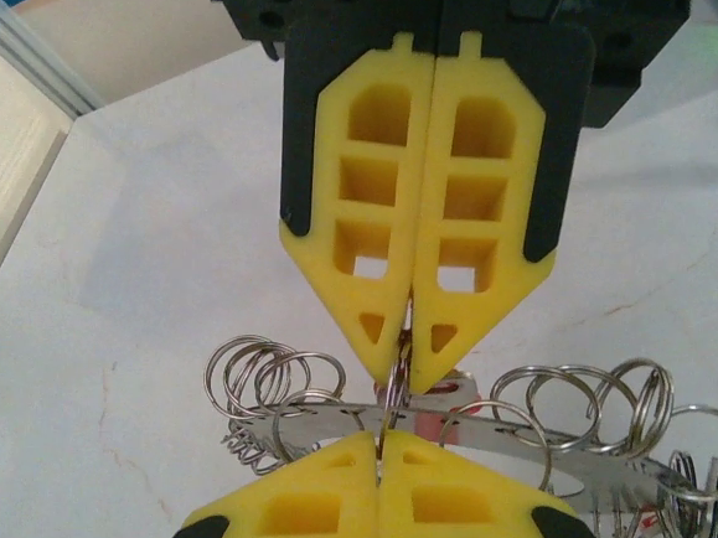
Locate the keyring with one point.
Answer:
(327, 410)

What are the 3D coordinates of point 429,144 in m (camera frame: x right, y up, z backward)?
(0.013, 0.022, -0.088)

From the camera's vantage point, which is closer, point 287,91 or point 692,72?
point 287,91

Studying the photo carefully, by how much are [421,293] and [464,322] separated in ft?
0.03

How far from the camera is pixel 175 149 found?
53.4cm

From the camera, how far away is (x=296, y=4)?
10.4 cm

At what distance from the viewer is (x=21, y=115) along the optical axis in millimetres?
659

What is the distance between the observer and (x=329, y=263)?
94mm

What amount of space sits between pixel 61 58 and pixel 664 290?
0.79m

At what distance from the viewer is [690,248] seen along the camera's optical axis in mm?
254

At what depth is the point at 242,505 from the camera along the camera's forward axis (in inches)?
2.62

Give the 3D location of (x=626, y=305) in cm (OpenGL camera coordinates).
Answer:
(14.1, -1.9, -25.1)

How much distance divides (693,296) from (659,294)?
0.050 ft

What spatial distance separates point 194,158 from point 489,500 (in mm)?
503

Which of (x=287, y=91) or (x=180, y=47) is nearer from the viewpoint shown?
(x=287, y=91)

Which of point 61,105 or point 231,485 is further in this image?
point 61,105

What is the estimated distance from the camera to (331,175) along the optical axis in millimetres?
91

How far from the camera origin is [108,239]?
1.602 feet
